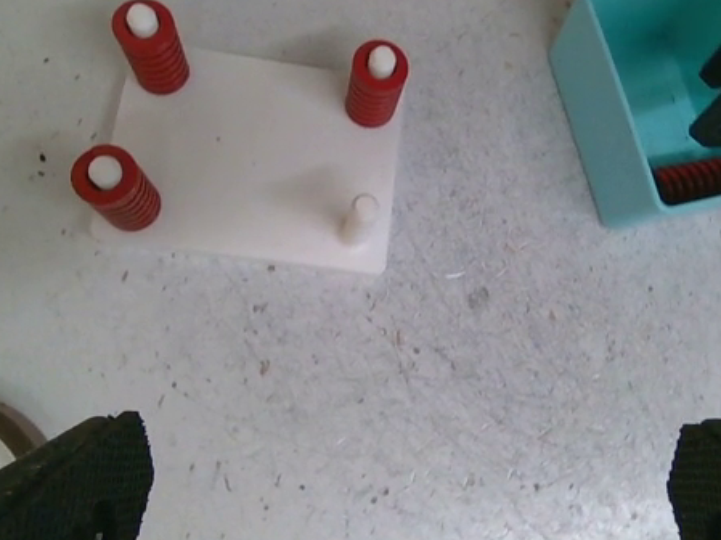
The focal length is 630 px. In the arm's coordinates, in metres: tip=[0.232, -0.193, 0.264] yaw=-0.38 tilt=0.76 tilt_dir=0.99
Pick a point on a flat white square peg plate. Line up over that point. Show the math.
Flat white square peg plate: at (251, 147)
Spot straight below the gripper: (332, 433)
Offset right in the picture ≈ -0.053 m
Offset up in the picture ≈ 0.157 m
Picture right, in the arm's axes = (cos(yaw), sin(yaw)) = (cos(-0.38), sin(-0.38)) = (0.929, -0.371)
Picture up, in the arm's axes = (-sin(yaw), cos(yaw)) = (0.371, 0.929)
Move = offset right × picture right + offset up × picture up = -0.053 × (0.929, -0.371) + 0.157 × (0.371, 0.929) = (0.009, 0.166) m
Target = tip + move = (0.232, -0.193) + (0.009, 0.166) = (0.241, -0.027) m
Length of the move = √(0.009² + 0.166²) = 0.166 m
Lined up already (within 0.02 m)? 0.166 ≥ 0.02, so no
